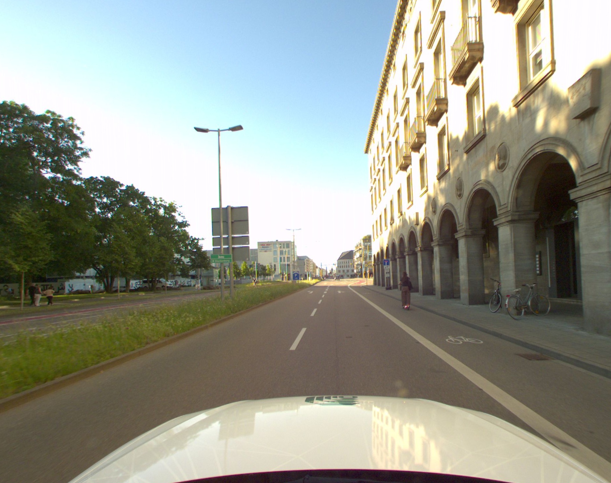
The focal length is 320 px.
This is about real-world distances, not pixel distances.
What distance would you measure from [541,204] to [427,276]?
822cm

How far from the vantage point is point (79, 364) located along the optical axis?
5188 mm

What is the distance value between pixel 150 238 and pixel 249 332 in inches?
1598

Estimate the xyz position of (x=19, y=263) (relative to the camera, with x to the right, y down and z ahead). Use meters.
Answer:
(-18.85, 1.53, 22.63)

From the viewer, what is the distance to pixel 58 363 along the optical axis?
5016 mm

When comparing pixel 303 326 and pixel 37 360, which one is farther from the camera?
pixel 303 326

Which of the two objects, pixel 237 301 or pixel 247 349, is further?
pixel 237 301

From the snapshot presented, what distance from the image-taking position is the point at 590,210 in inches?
269

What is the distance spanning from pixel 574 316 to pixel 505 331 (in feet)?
9.67

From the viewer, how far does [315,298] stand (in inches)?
902

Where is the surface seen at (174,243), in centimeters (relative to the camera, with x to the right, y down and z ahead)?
(-1915, 43, 4898)

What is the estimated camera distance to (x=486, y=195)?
507 inches

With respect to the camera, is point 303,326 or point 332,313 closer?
point 303,326

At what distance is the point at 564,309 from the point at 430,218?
9.43m

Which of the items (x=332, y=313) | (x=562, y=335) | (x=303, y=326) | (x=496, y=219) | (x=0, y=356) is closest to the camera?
(x=0, y=356)

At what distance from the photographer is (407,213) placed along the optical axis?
24.4 meters

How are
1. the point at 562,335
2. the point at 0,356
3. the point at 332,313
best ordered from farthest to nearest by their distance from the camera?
1. the point at 332,313
2. the point at 562,335
3. the point at 0,356

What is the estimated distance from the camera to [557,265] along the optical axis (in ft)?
40.3

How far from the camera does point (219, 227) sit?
17792 mm

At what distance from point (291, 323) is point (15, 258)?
870 inches

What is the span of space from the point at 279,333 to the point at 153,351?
3111mm

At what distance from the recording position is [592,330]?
21.8 ft

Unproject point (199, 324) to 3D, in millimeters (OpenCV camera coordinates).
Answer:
(-3154, 2500, 9729)
